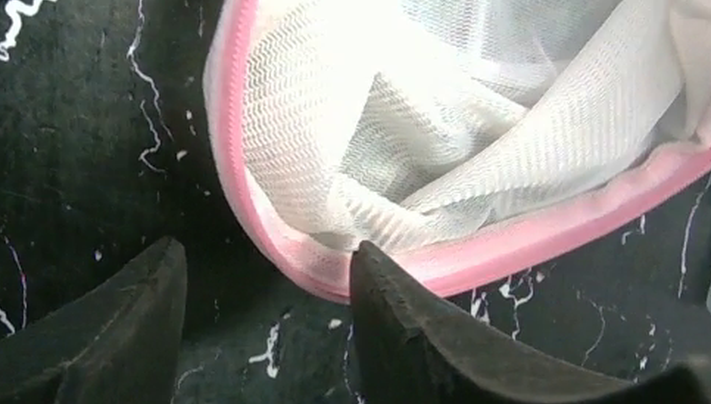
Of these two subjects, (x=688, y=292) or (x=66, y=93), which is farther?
(x=688, y=292)

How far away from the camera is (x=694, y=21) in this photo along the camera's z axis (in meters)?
0.164

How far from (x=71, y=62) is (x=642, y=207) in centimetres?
15.2

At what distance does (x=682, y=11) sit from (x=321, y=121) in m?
0.095

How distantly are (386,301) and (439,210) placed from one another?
0.061 m

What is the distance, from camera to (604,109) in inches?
6.59

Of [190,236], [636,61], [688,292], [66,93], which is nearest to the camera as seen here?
[66,93]

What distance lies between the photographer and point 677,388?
38 mm

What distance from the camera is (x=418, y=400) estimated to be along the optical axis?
0.275ft

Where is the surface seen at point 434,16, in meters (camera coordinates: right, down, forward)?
(0.019, -0.045, 0.155)

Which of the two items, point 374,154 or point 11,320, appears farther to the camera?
point 374,154

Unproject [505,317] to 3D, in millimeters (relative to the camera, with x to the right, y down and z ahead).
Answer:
(46, 36, 208)

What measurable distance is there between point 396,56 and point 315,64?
2.7 cm

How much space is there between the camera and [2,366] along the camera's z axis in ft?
0.233

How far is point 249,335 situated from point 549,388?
0.107 m

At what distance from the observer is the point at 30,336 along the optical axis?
0.084m

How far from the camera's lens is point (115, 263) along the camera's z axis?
0.141 meters

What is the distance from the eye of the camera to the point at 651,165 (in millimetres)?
181

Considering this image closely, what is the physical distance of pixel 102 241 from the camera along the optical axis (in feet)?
0.451

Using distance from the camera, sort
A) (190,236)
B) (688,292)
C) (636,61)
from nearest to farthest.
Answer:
(190,236) → (636,61) → (688,292)

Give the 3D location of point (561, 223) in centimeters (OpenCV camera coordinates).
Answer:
(5.4, 0.6, 17.9)

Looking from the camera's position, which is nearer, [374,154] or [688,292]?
[374,154]

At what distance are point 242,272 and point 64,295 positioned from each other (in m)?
0.043
